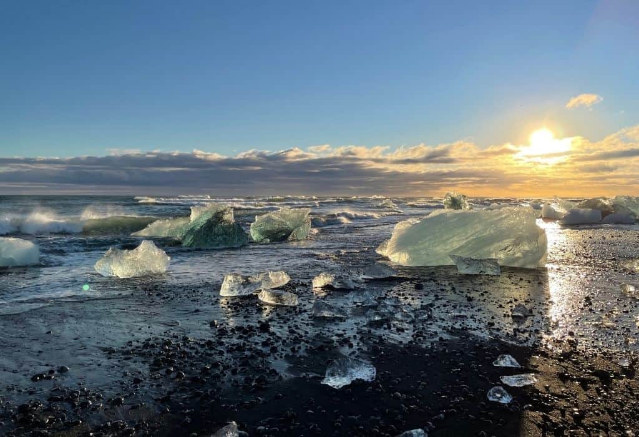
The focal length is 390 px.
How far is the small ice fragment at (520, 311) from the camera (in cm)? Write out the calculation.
Edge pixels: (510, 311), (531, 311)
True size ~ 25.9 cm
Size in pixels = 531 - 510 = 21 px
Depth = focal length * true size / size in pixels = 390 * 25.9 / 21 = 481.0 cm
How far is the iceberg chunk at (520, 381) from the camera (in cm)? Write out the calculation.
Edge pixels: (501, 382), (536, 379)
True size ~ 27.5 cm
Size in pixels = sqrt((536 - 501)**2 + (382 - 379)**2) = 35 px
Depth = focal length * true size / size in pixels = 390 * 27.5 / 35 = 306.4 cm
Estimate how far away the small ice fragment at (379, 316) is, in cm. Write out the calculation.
Edge pixels: (366, 316), (392, 314)
True size ~ 30.7 cm
Size in pixels = sqrt((392 - 366)**2 + (316 - 314)**2) = 26 px
Depth = focal length * true size / size in pixels = 390 * 30.7 / 26 = 460.5 cm
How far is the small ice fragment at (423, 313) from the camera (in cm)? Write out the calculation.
Edge pixels: (413, 316), (432, 314)
True size ~ 23.1 cm
Size in pixels = sqrt((432 - 413)**2 + (316 - 314)**2) = 19 px
Depth = focal length * true size / size in pixels = 390 * 23.1 / 19 = 474.2 cm
